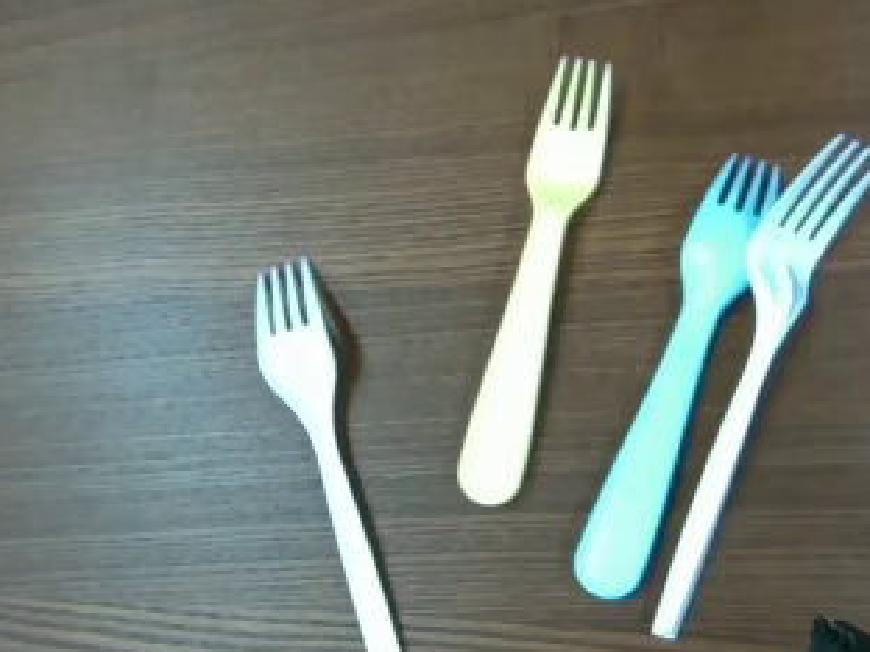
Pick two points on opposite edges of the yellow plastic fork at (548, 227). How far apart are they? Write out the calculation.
Actual size ≈ 16.4 cm
Edge pixels: (480, 504), (590, 63)
Size in pixels = sqrt((590 - 480)^2 + (504 - 63)^2) = 455 px
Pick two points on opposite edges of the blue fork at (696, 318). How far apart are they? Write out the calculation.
Actual size ≈ 15.9 cm
Edge pixels: (600, 597), (751, 160)
Size in pixels = sqrt((751 - 600)^2 + (597 - 160)^2) = 462 px
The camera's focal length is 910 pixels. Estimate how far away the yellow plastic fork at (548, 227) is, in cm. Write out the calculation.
Distance = focal length * actual size / size in pixels = 910 * 16.4 / 455 = 32.8 cm
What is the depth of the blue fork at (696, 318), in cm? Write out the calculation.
Distance = focal length * actual size / size in pixels = 910 * 15.9 / 462 = 31.3 cm
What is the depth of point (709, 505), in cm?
29.2
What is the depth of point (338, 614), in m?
0.32
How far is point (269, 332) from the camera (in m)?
0.33
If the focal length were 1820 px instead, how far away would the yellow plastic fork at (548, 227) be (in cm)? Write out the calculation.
Distance = focal length * actual size / size in pixels = 1820 * 16.4 / 455 = 65.6 cm
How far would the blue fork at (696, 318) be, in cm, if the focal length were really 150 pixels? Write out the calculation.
Distance = focal length * actual size / size in pixels = 150 * 15.9 / 462 = 5.2 cm
